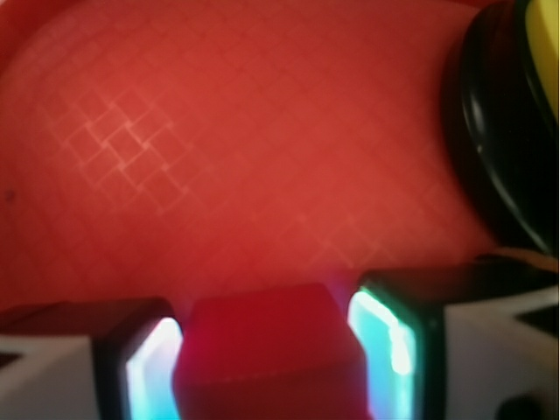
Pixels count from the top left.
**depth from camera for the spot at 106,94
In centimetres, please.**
That's 9.3 centimetres.

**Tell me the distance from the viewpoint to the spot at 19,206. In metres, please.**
Approximately 0.088 metres.

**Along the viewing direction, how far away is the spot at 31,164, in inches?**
Looks like 3.5 inches.

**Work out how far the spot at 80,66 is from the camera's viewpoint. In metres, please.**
Looks like 0.094 metres.

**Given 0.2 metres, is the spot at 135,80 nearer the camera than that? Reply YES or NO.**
YES.

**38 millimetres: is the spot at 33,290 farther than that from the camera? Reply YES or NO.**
YES.

